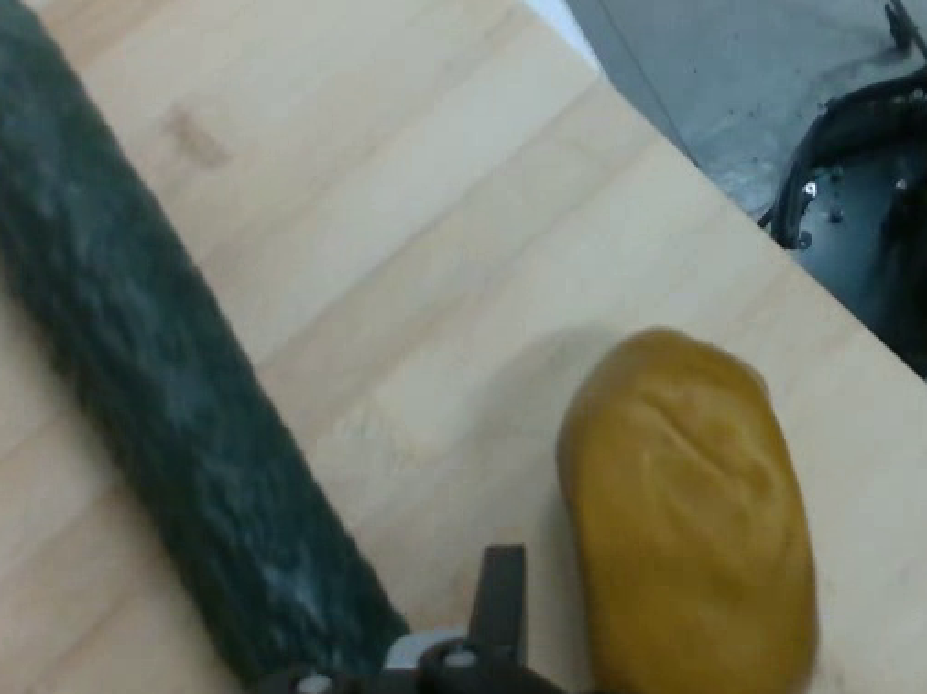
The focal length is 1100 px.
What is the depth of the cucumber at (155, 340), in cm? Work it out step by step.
Physical size ≈ 3.7 cm
Edge pixels: (72, 389), (217, 304)
Apparent size = √((217 - 72)² + (389 - 304)²) = 168 px
Distance = focal length · physical size / apparent size = 1100 · 3.7 / 168 = 24.2 cm
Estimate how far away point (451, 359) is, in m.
0.282
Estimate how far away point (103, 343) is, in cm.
24.4
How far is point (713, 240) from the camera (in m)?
0.294
